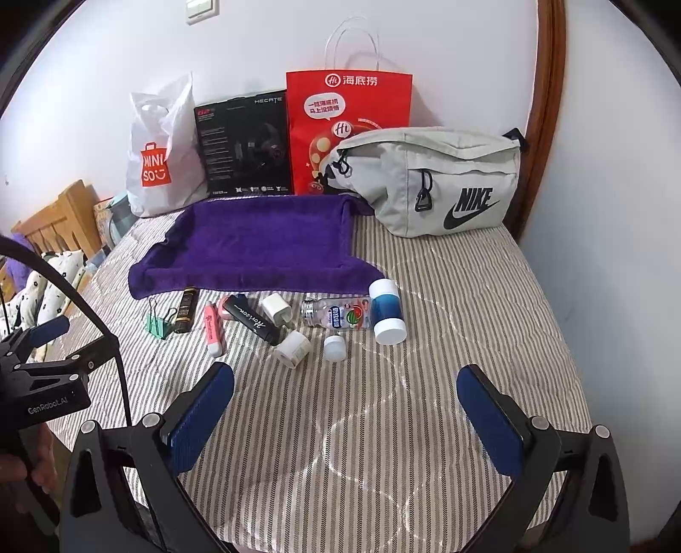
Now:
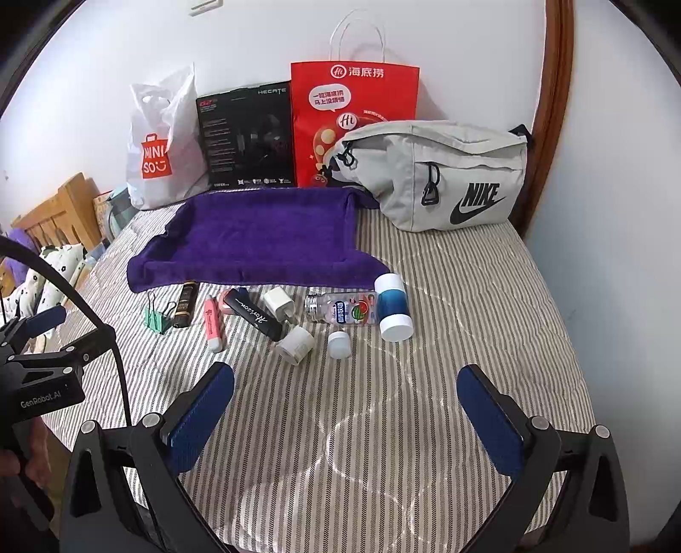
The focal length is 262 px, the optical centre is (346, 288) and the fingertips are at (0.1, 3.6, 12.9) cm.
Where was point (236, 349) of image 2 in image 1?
[235, 353]
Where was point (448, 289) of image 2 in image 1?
[442, 294]
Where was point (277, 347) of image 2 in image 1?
[275, 351]
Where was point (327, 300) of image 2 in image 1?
[323, 305]
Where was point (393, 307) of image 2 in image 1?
[387, 311]
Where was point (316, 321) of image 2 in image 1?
[312, 326]
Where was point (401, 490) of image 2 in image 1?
[396, 488]
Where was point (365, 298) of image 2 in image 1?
[360, 303]
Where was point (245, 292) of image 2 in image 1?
[244, 299]
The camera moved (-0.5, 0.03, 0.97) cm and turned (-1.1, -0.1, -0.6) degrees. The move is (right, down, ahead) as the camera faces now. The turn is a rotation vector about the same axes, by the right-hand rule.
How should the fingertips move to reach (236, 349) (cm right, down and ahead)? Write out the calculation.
Match in image 1: (235, 353)
Lens distortion: small
Without the rotation = (235, 353) rotated by (1.1, 0.1, 0.6) degrees = (235, 346)
Disparity in y = 346 - 349 = -3 px, too small to triangulate
Estimated depth ≈ 27.4 cm
Right of the camera ≈ -12.5 cm
Down from the camera ≈ 6.9 cm
Offset = (right, down, depth) - fingertips = (-12.5, 6.9, 27.4) - (0.1, 3.6, 12.9) = (-12.6, 3.3, 14.5) cm
Would the fingertips close on that exact spot? no
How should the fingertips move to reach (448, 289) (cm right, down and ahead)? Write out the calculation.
Match in image 1: (442, 294)
Lens distortion: small
Without the rotation = (442, 294) rotated by (1.1, 0.1, 0.6) degrees = (442, 290)
Disparity in x = 442 - 448 = -6 px, too small to triangulate
Estimated depth ≈ 33.9 cm
Right of the camera ≈ 14.0 cm
Down from the camera ≈ 0.1 cm
Offset = (right, down, depth) - fingertips = (14.0, 0.1, 33.9) - (0.1, 3.6, 12.9) = (13.9, -3.5, 21.0) cm
Would the fingertips close on that exact spot? no
